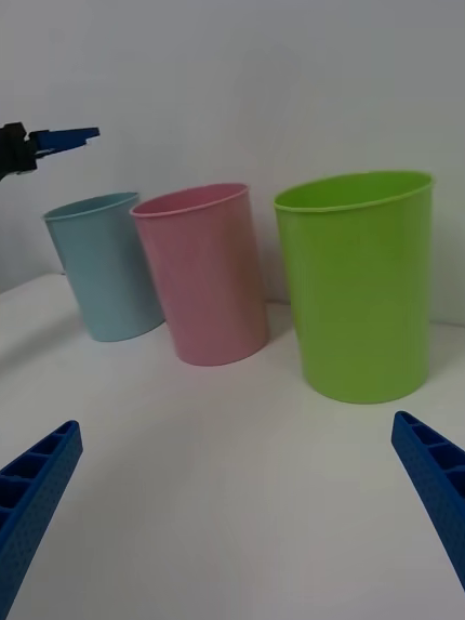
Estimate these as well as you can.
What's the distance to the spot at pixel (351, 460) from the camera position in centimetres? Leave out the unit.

40

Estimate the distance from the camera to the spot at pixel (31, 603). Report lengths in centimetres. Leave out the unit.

34

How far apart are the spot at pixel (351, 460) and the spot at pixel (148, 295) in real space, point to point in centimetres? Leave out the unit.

43

